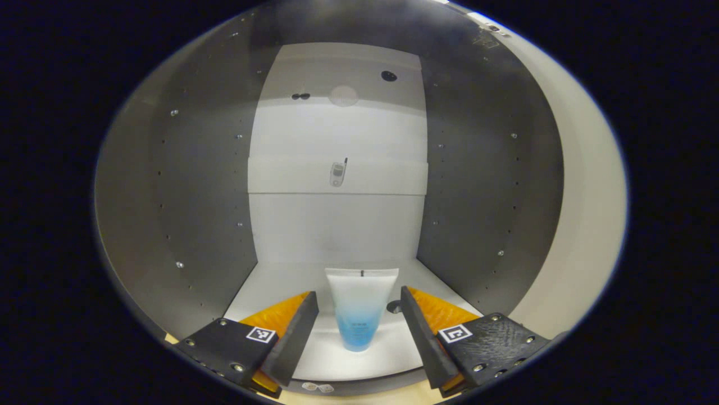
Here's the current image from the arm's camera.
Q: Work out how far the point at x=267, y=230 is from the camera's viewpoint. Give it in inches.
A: 12.9 in
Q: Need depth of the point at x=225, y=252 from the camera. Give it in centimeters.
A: 20.6 cm
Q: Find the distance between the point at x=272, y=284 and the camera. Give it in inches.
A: 10.5 in
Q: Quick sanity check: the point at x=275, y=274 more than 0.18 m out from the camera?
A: yes
